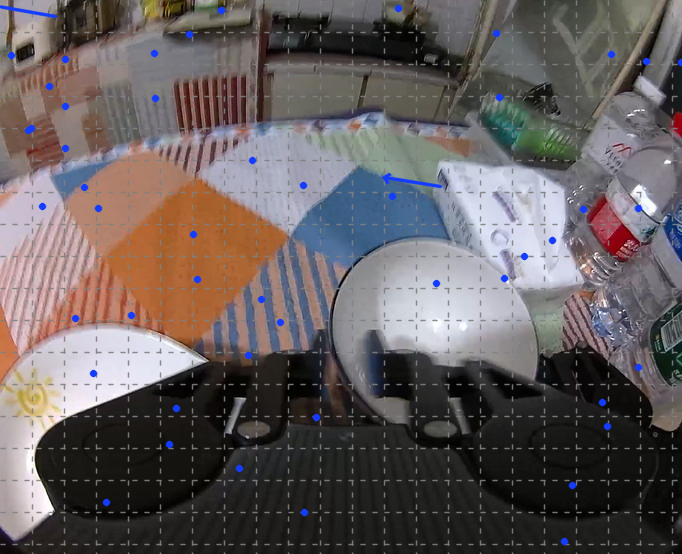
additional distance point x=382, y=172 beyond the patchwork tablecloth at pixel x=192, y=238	8.2 centimeters
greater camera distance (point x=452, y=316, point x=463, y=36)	point x=463, y=36
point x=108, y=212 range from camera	25.6 centimeters
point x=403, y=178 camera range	33.2 centimeters
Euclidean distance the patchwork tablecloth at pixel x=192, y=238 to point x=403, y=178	22.1 centimeters
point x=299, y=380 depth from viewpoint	9.7 centimeters
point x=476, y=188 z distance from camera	25.5 centimeters
